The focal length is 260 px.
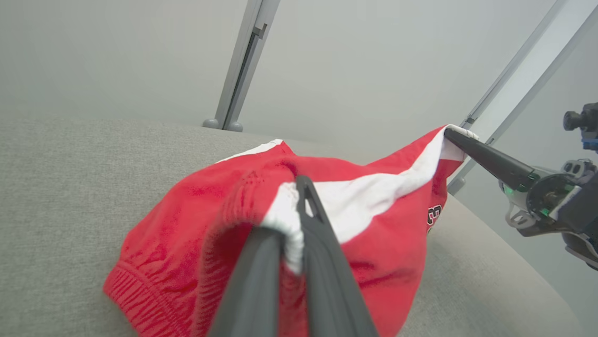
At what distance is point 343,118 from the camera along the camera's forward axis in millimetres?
865

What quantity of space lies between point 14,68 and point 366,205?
66.1 centimetres

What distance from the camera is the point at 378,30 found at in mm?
710

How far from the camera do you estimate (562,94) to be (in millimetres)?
850

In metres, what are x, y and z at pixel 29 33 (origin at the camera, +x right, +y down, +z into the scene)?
(-0.469, -0.236, 0.417)

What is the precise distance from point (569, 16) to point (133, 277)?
1.351m

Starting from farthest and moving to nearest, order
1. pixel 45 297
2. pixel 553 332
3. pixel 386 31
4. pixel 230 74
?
pixel 386 31, pixel 230 74, pixel 553 332, pixel 45 297

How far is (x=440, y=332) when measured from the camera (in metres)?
0.256

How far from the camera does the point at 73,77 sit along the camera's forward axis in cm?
48.8

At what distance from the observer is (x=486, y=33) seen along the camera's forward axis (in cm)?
87.9

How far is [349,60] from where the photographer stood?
73.1 cm

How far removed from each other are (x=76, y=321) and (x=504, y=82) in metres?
1.346

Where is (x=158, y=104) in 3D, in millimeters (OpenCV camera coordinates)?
(-325, -147, 592)

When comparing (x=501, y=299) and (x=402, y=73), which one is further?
(x=402, y=73)

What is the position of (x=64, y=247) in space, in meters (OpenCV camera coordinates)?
(-0.159, 0.054, 0.169)

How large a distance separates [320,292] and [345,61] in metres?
0.758

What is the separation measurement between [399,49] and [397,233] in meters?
0.790

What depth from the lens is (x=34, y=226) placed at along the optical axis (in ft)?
0.559

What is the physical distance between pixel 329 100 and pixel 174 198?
665mm

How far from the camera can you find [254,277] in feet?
0.204

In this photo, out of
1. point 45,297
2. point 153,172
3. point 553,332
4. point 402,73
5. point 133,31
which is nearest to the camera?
point 45,297

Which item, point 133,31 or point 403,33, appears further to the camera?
point 403,33

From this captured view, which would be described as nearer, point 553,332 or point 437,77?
point 553,332
